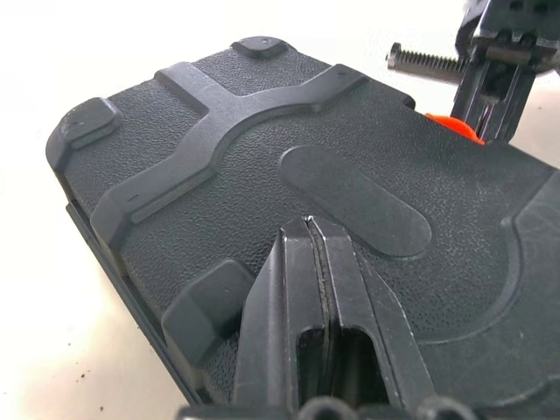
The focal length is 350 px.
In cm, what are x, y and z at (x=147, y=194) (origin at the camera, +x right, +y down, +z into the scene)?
(-4.7, -0.6, 12.5)

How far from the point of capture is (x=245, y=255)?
0.366 ft

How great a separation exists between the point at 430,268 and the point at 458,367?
0.093 feet

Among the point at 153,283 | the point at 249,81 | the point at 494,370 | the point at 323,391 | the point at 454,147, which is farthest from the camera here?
the point at 249,81

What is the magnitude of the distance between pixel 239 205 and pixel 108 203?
0.05 m

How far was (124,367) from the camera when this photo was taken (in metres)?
0.13

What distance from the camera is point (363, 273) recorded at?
71 mm

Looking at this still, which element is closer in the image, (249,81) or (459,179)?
(459,179)

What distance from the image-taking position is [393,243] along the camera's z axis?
0.11m

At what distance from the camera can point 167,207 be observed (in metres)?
0.12

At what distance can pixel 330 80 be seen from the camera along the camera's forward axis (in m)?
0.17

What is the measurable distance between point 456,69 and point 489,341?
0.14 metres

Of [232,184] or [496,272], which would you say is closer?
[496,272]

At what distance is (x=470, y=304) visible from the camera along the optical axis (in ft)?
0.32

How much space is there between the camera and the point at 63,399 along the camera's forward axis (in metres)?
0.13

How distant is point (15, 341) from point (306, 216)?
13.1 centimetres

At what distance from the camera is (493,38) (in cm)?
15.6

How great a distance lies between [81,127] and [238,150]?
0.07 meters

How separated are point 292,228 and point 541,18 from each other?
0.507 feet

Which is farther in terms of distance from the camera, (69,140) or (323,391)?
(69,140)

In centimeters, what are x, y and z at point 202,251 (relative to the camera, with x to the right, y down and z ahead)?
(-2.5, 1.3, 11.3)

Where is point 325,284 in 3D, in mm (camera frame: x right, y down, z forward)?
(9, 14, 67)

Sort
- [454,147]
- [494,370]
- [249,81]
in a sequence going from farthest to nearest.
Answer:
[249,81], [454,147], [494,370]
